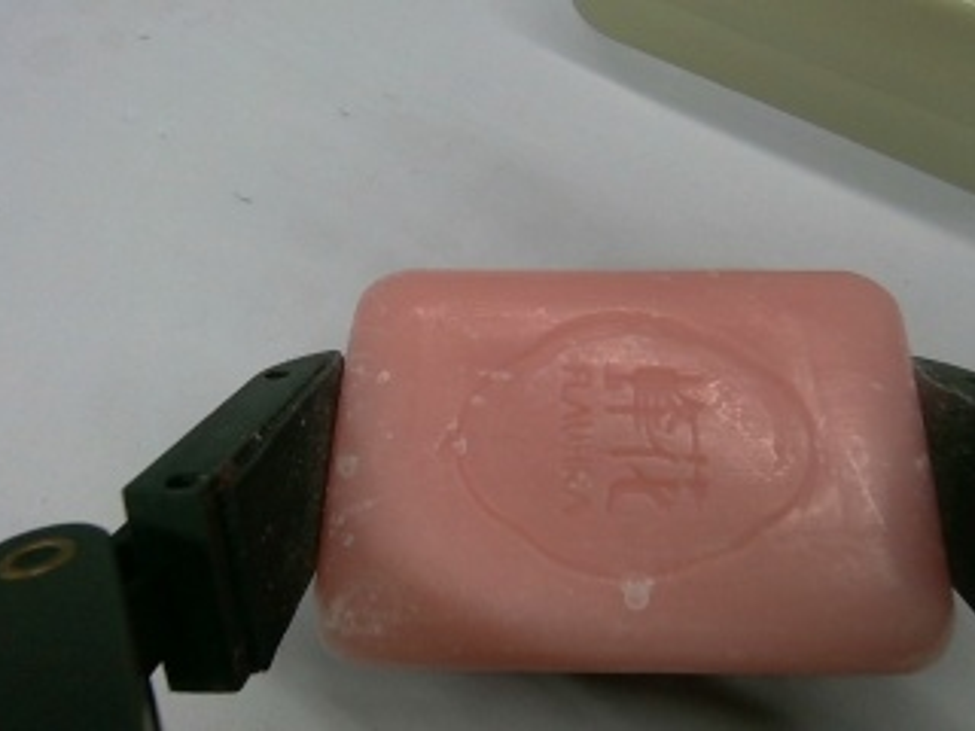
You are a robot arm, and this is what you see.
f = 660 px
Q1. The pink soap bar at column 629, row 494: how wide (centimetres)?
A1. 4.7 cm

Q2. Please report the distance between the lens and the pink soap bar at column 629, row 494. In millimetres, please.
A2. 76 mm

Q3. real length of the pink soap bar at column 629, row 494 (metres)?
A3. 0.071 m

